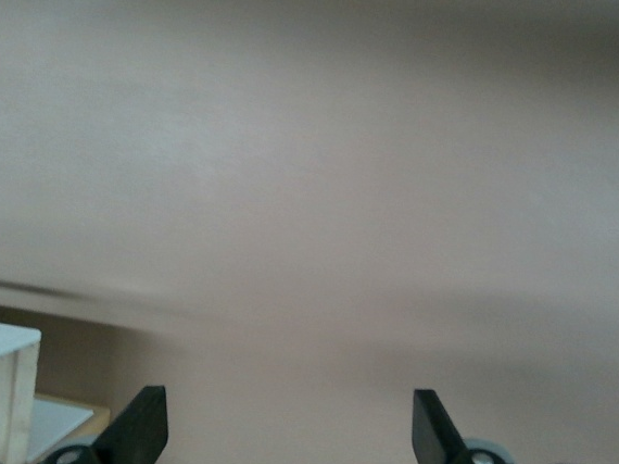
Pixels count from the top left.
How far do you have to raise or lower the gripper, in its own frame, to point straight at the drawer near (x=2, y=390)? down: 8.2 cm
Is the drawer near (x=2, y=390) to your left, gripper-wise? yes
